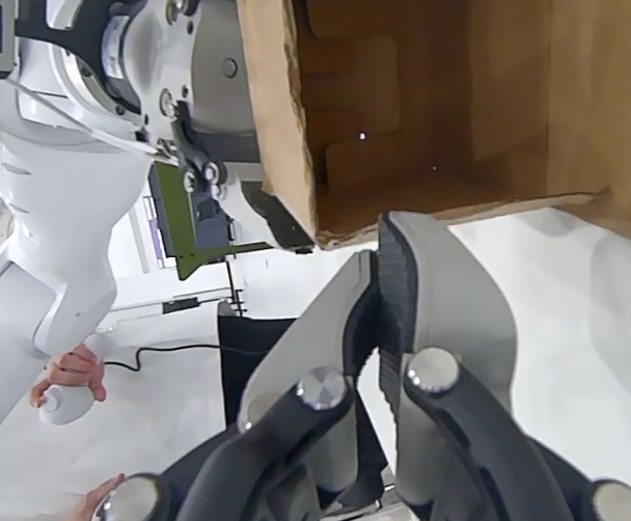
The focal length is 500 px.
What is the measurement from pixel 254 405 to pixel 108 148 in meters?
0.33

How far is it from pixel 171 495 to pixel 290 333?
37 mm

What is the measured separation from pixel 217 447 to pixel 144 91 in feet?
0.66

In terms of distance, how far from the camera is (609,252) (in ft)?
0.43

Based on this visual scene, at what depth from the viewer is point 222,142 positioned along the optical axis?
0.714ft

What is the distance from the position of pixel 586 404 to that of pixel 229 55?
7.69 inches

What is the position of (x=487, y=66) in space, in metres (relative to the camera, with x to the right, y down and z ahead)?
(0.058, -0.068, 0.160)

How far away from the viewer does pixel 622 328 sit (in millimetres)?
132

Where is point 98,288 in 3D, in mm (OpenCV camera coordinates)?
(-201, 24, 488)

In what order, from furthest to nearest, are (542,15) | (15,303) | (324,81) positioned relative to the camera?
(15,303), (324,81), (542,15)

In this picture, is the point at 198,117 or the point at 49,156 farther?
the point at 49,156

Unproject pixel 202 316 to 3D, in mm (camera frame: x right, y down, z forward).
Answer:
(-208, 99, 951)

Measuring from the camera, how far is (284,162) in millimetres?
141

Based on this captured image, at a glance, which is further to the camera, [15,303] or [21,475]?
[21,475]

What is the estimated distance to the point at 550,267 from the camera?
0.527ft

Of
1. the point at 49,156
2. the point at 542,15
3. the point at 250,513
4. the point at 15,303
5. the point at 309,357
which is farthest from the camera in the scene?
the point at 15,303

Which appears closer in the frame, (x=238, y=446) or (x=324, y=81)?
(x=238, y=446)

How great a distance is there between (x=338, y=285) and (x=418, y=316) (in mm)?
26

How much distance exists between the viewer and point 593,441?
15.4 centimetres

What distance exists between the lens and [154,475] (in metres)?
0.08

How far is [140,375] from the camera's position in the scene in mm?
886

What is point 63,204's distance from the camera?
0.39 metres

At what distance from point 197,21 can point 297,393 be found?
17.0 cm
